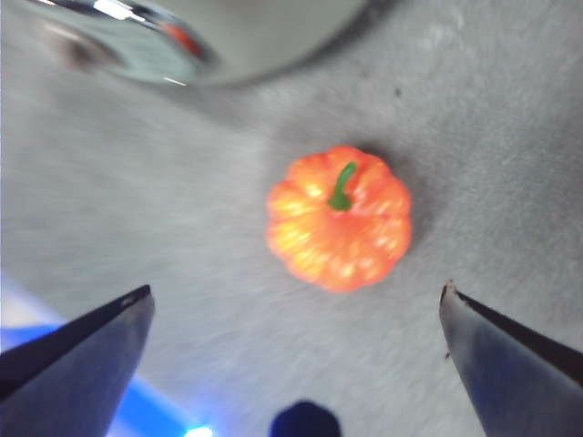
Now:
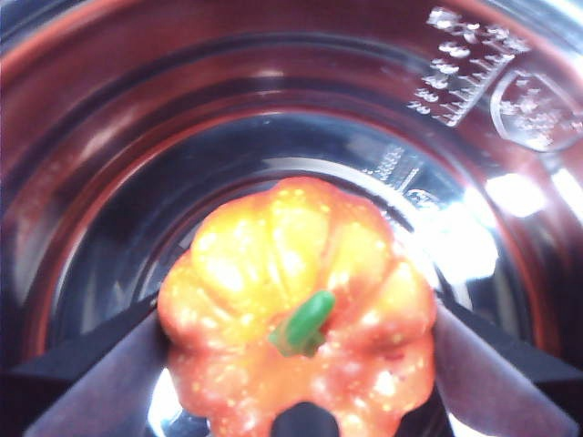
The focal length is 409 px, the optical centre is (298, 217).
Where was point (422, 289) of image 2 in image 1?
moved
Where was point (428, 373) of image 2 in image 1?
moved
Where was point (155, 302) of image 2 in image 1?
on the gripper
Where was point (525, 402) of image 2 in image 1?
on the gripper
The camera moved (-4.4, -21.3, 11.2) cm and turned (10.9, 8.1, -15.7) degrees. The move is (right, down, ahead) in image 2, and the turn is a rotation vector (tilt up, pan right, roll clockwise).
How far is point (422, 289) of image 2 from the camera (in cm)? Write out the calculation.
Same point in image 1: it moved, so can't triangulate
Depth by eye ~ 10.5 cm
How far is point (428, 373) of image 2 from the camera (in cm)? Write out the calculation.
Same point in image 1: it moved, so can't triangulate
Depth by eye ~ 10.6 cm
